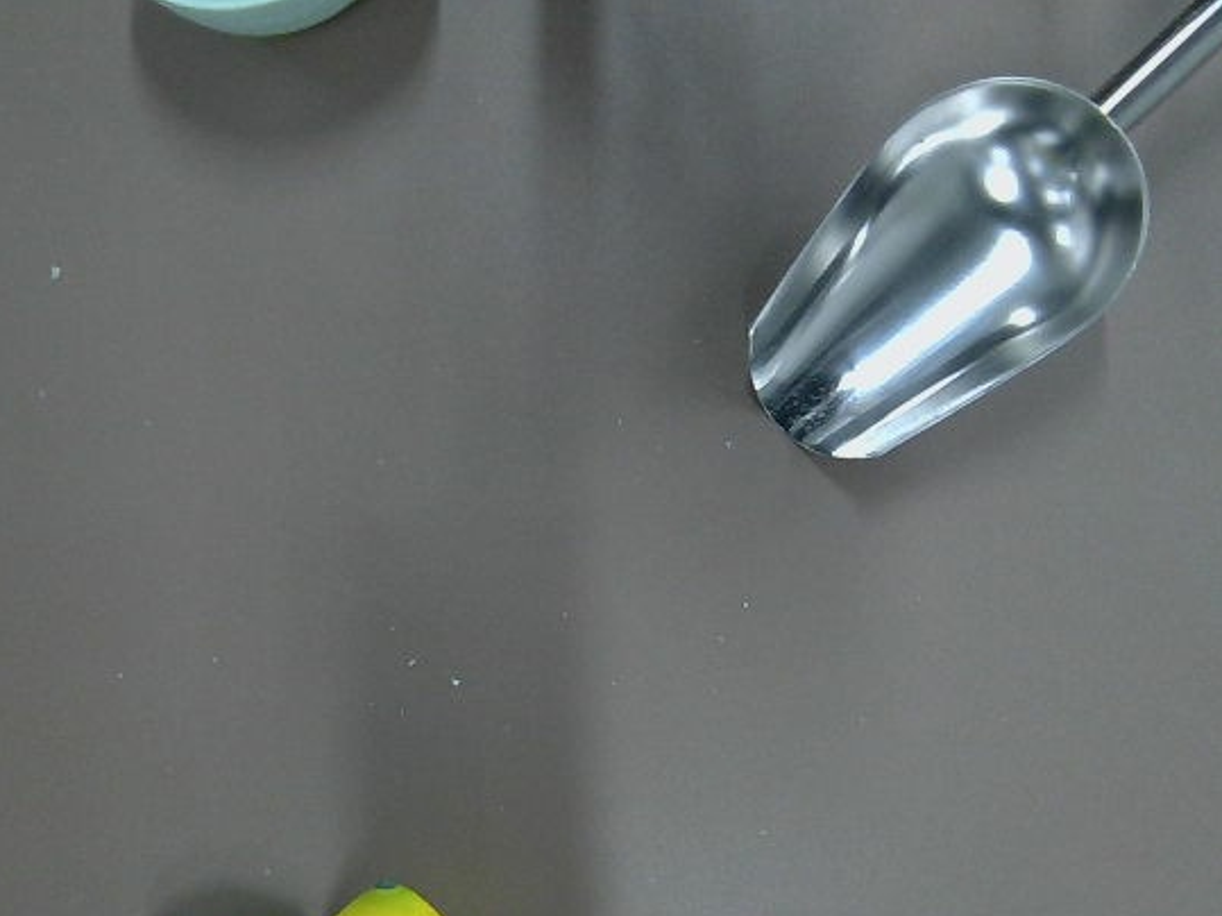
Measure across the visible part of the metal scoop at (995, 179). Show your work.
Real size: about 9.7 cm
Opposite edges: (922, 106), (1115, 298)
Size in the image = sqrt((1115 - 922)^2 + (298 - 106)^2) = 272 px
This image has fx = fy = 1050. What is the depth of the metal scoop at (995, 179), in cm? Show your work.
Distance = focal length * real size / size in the image = 1050 * 9.7 / 272 = 37.4 cm
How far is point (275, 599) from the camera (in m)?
0.431
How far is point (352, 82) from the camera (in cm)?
44.4
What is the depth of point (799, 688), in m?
0.406
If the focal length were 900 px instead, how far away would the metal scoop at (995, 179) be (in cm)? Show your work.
Distance = focal length * real size / size in the image = 900 * 9.7 / 272 = 32.1 cm
